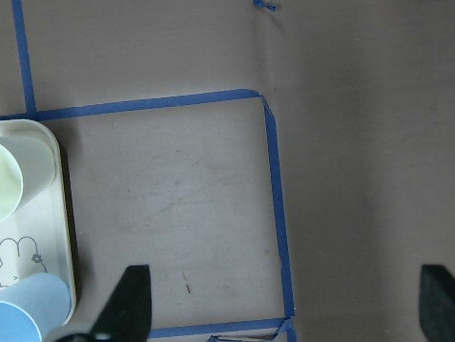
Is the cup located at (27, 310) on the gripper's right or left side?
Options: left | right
left
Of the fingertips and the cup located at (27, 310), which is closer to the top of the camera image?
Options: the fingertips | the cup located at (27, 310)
the fingertips
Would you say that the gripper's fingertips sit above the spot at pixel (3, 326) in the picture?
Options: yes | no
yes
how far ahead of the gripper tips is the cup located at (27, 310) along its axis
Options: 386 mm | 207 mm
207 mm
